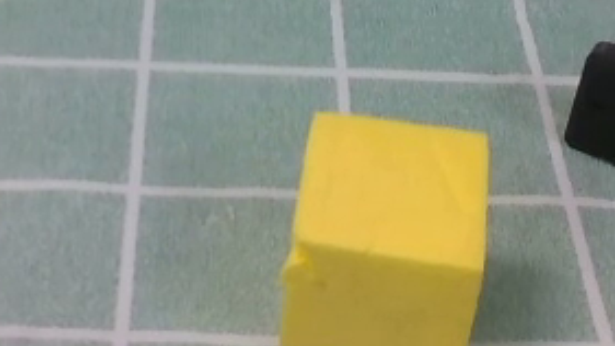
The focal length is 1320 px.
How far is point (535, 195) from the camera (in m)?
0.296
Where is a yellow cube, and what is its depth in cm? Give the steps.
Pixel: (384, 246)
Edges: (292, 226), (483, 262)
Size in the image = √((483 − 292)² + (262 − 226)²) = 194 px
Actual size ≈ 3.5 cm
Depth = focal length × actual size / size in the image = 1320 × 3.5 / 194 = 23.8 cm
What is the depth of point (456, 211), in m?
0.244
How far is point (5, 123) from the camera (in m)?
0.307
